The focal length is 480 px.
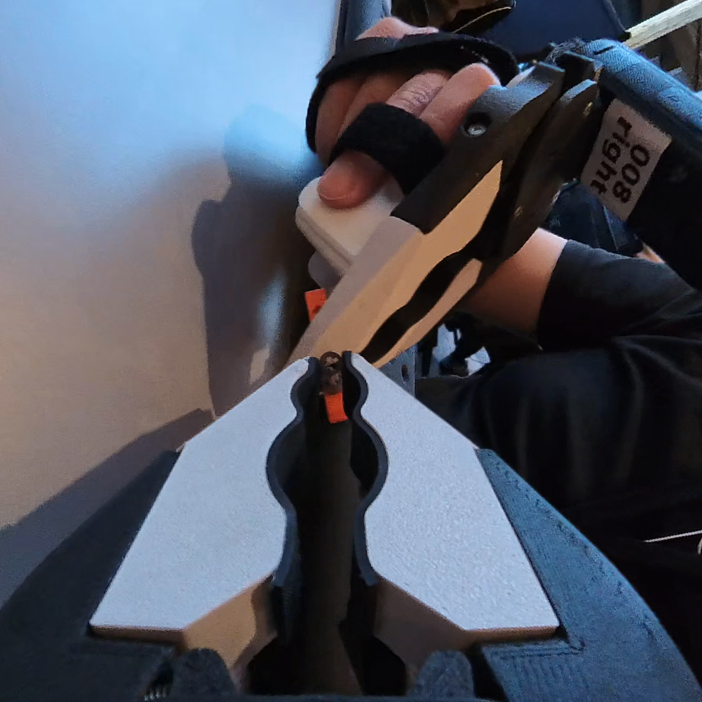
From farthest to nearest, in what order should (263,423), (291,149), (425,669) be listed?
(291,149) → (263,423) → (425,669)

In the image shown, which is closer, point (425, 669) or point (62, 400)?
point (425, 669)

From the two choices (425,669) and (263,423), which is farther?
(263,423)

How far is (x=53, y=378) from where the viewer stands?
0.395ft

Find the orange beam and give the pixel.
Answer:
(336, 406)

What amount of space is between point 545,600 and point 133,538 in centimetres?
6.3

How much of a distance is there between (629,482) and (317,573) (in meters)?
0.27

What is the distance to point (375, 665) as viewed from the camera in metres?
0.18

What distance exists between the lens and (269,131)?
0.25 metres

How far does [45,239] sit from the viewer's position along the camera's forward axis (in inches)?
5.11

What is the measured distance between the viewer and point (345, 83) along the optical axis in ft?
0.70

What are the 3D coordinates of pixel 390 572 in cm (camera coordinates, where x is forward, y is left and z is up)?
(6.8, -0.6, -3.3)

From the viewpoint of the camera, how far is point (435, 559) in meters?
0.07

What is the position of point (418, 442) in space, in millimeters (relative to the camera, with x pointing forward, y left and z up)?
(96, -14, -20)

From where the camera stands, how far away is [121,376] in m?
0.14

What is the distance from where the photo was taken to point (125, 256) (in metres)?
0.15

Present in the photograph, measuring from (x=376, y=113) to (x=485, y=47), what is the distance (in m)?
0.06

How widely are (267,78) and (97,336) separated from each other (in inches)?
7.39
